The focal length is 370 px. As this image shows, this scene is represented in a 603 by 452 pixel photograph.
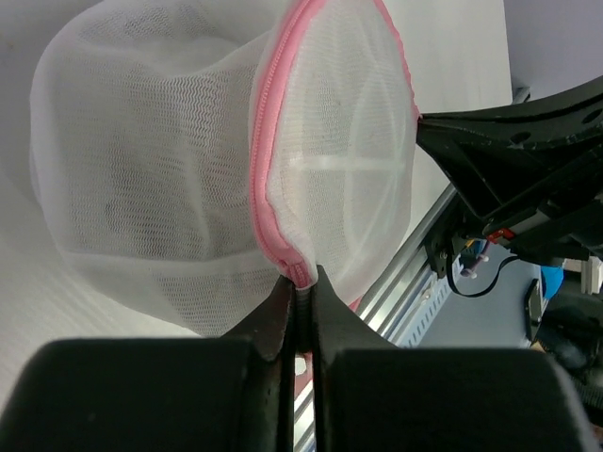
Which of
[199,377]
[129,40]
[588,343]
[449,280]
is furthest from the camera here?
[588,343]

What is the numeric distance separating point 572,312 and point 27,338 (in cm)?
376.4

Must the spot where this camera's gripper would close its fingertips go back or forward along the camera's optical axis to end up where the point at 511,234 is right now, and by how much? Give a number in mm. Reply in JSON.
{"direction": "forward", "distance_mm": 63}

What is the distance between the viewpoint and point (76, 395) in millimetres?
32

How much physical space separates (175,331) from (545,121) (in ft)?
0.794

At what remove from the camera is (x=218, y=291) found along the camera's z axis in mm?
144

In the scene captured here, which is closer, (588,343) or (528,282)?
(528,282)

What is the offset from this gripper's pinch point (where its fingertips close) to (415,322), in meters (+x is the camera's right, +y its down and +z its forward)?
(0.139, 0.100, 0.312)

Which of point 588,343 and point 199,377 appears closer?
point 199,377

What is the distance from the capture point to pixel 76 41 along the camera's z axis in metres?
0.159

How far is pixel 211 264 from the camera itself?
0.467 feet

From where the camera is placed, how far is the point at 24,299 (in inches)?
7.01

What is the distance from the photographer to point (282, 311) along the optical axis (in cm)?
9.7

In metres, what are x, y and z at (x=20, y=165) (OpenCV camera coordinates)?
(-0.133, -0.029, 0.170)

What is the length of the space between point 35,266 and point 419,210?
0.370 metres

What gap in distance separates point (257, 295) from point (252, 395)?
101mm

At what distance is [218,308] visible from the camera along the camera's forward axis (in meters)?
0.145

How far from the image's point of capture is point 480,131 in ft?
0.673

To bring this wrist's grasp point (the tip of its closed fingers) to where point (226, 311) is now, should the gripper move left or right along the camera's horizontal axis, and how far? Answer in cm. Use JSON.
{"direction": "left", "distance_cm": 3.0}

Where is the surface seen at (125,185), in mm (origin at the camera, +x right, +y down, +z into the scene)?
(-72, -17, 147)

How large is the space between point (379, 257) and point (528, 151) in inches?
3.65

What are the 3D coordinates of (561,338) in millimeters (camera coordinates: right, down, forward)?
(2093, 912, 2999)

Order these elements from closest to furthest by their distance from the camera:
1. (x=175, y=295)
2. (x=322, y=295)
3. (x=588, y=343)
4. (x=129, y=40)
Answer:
(x=322, y=295) → (x=175, y=295) → (x=129, y=40) → (x=588, y=343)

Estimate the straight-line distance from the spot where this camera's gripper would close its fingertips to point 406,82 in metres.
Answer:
0.125

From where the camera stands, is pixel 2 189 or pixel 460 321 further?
pixel 460 321

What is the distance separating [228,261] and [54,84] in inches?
4.24

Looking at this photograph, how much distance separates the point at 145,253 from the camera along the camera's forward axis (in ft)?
0.487
